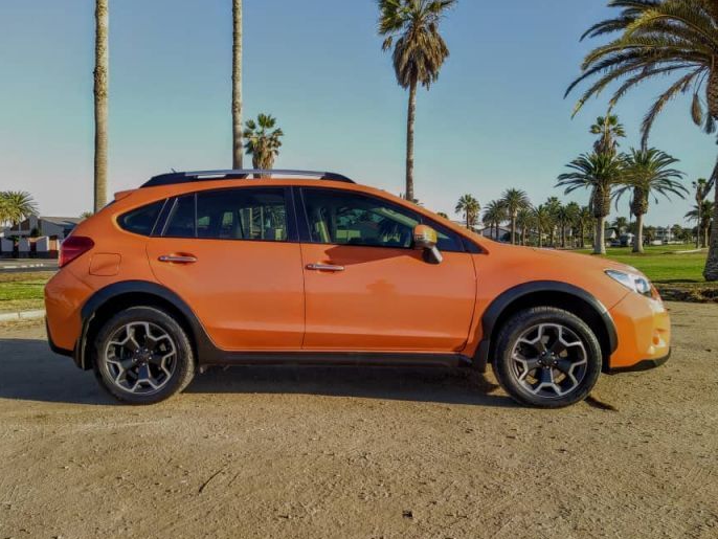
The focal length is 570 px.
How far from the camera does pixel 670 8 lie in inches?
525

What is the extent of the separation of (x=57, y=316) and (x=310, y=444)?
2288mm

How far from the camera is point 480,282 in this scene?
4201 mm

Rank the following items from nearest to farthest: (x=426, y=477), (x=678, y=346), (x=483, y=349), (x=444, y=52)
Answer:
1. (x=426, y=477)
2. (x=483, y=349)
3. (x=678, y=346)
4. (x=444, y=52)

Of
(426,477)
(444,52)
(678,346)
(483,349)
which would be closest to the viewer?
(426,477)

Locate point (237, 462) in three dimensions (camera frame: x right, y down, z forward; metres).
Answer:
(-0.69, 1.09, 3.20)

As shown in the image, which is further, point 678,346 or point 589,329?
point 678,346

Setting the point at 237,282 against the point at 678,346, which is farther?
the point at 678,346

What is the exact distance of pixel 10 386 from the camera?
4.94 meters

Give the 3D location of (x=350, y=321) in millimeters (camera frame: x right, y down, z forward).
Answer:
(-67, 388, 4211)

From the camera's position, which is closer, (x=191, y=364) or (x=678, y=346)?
(x=191, y=364)

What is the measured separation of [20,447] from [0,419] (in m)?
0.74

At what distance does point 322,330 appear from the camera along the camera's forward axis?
13.9 ft

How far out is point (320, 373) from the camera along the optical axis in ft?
17.7

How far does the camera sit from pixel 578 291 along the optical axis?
4174mm

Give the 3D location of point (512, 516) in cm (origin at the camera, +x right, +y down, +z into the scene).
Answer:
(69, 111, 258)

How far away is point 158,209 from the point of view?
14.6ft

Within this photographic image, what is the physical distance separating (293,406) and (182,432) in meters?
0.88

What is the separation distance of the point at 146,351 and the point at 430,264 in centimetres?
224

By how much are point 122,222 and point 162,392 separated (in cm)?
136

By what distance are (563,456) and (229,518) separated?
75.0 inches

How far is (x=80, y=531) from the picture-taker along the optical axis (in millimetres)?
2431

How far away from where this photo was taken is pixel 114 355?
4278 millimetres
